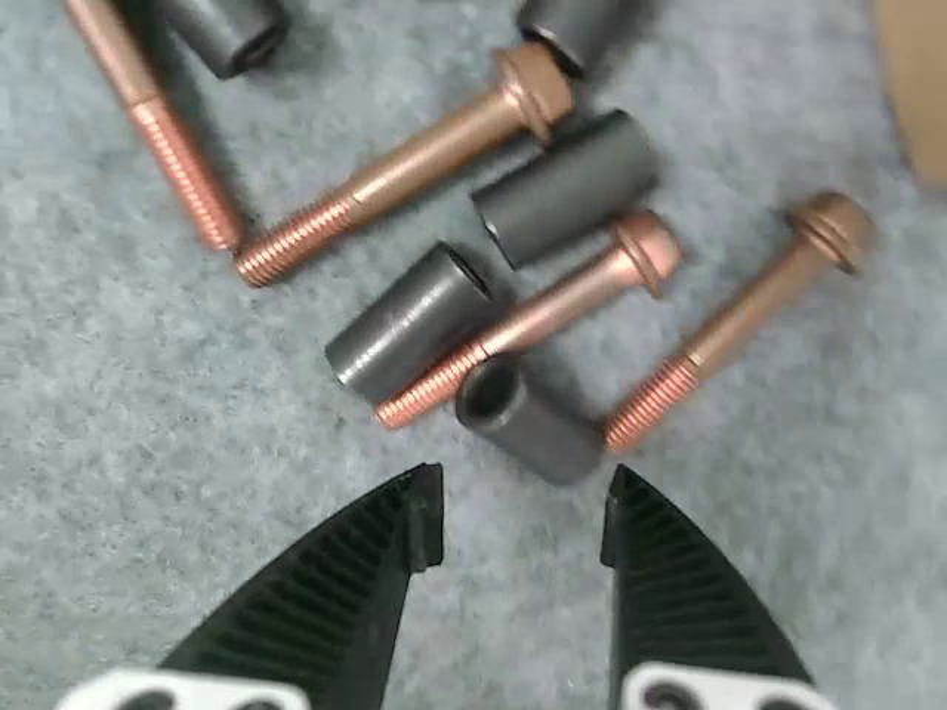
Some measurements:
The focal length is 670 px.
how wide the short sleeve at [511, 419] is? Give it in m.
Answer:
~0.018 meters
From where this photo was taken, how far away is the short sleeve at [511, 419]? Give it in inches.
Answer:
~5.5 inches
